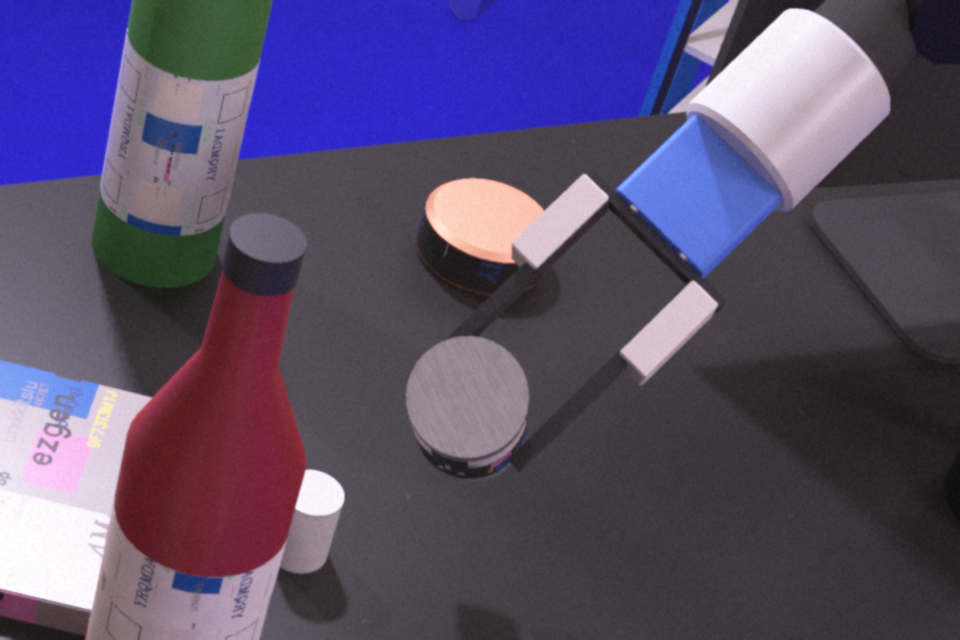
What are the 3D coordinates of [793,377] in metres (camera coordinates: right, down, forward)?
(0.202, 0.037, 1.301)

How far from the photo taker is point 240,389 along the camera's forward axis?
80.3 centimetres

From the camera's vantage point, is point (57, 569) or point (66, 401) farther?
point (66, 401)

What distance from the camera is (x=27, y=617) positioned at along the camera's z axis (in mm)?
989

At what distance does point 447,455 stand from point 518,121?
90.72 inches

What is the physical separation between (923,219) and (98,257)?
60.8 centimetres

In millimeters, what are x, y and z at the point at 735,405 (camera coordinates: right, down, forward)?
(160, 53, 1264)

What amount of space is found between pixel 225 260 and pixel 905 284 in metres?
0.73

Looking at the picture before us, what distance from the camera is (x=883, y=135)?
4.244ft

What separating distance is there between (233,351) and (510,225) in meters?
0.52

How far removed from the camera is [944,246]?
144.9cm

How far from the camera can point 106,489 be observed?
3.434ft

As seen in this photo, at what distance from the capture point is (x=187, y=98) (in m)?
1.12

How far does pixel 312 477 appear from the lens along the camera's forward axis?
105.5 cm

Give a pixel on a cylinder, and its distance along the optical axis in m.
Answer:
(313, 523), 1.038 m

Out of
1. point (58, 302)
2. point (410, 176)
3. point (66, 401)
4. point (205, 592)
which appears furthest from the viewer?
point (410, 176)

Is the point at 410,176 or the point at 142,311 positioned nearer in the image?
the point at 142,311

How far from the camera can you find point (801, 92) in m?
0.98
